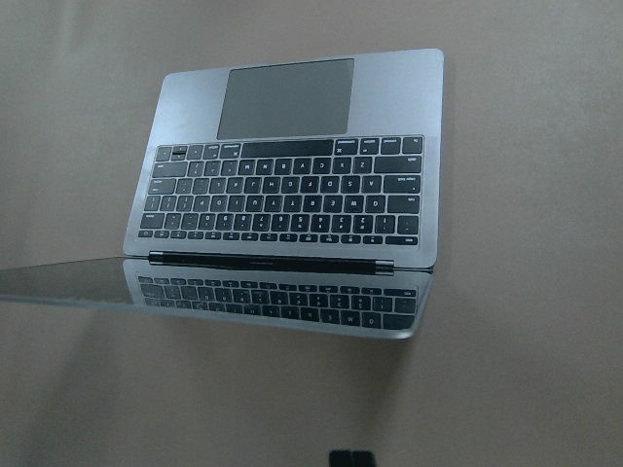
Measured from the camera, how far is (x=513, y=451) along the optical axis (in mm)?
315

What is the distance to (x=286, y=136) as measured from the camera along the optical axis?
438 mm

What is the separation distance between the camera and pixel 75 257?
478 millimetres

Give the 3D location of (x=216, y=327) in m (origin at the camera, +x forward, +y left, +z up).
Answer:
(0.407, 0.087, -0.086)

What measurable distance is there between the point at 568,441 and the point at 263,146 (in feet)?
1.14

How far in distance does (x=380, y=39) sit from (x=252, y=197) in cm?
20.5

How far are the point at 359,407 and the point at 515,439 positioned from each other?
4.43 inches

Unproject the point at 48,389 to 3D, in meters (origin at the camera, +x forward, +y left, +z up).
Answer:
(0.438, 0.258, -0.154)

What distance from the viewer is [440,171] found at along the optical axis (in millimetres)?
392

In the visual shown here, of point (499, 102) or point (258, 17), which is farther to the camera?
point (258, 17)

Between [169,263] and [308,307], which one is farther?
[169,263]

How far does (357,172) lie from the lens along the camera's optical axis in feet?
1.33

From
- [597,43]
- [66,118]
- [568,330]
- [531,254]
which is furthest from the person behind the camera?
[66,118]

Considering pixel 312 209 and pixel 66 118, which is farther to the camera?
pixel 66 118

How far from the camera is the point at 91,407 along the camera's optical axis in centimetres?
41.8

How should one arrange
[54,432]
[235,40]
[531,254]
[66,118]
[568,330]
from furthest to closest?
[66,118] → [235,40] → [54,432] → [531,254] → [568,330]

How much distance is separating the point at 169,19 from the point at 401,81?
12.22 inches

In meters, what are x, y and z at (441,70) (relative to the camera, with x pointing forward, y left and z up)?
(0.414, -0.118, 0.149)

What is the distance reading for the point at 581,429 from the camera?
1.011 ft

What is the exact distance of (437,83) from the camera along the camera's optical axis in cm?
41.1

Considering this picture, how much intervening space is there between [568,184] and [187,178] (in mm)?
346

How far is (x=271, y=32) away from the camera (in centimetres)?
49.7

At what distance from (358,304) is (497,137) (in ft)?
0.80
